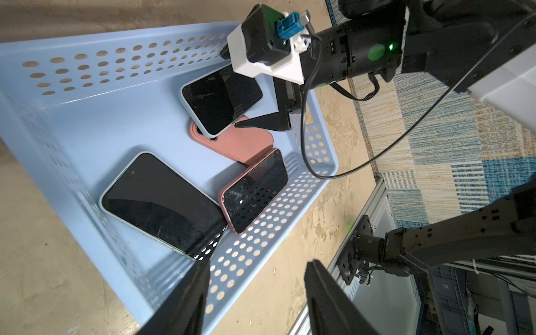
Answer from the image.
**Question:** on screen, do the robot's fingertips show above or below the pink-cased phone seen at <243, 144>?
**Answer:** In the image, the robot's fingertips are below the pink-cased phone seen at <243, 144>.

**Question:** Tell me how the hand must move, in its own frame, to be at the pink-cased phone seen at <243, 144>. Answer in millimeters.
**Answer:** It's 27 mm left, 24 mm down and 218 mm forward in the gripper's frame.

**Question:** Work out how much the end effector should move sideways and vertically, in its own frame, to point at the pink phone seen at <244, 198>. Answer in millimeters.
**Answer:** To center the pink phone seen at <244, 198> on the tool axis, the gripper moves 23 mm left and 84 mm down.

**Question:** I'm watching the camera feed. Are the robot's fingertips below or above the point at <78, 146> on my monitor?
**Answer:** In the picture, the robot's fingertips are below the point at <78, 146>.

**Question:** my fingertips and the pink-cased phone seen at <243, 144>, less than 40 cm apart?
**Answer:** Yes.

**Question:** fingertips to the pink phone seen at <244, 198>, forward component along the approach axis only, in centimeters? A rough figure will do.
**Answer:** About 17 cm.

